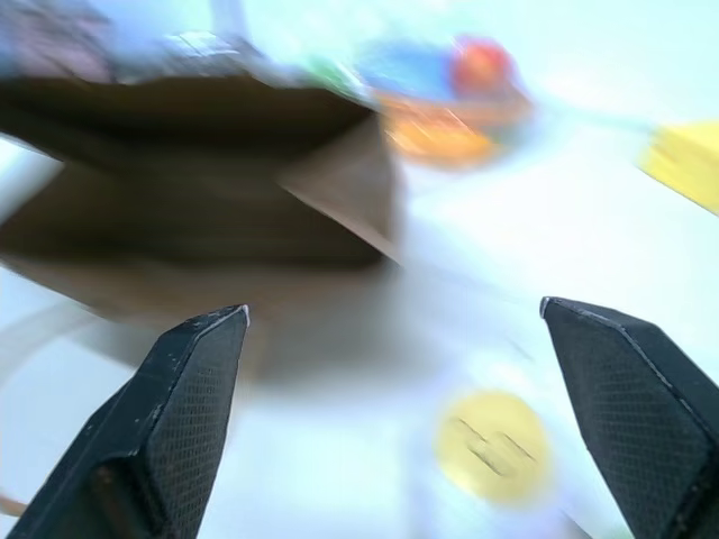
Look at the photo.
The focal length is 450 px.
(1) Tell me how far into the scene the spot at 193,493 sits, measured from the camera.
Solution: The spot at 193,493 sits about 7.1 centimeters away.
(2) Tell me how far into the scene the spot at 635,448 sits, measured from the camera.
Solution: The spot at 635,448 sits about 7.0 centimeters away.
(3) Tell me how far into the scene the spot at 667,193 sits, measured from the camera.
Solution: The spot at 667,193 sits about 40.7 centimeters away.
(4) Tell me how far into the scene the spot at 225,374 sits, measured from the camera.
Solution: The spot at 225,374 sits about 8.9 centimeters away.
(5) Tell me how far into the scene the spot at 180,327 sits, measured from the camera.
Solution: The spot at 180,327 sits about 8.0 centimeters away.
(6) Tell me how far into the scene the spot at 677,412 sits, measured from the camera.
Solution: The spot at 677,412 sits about 6.1 centimeters away.
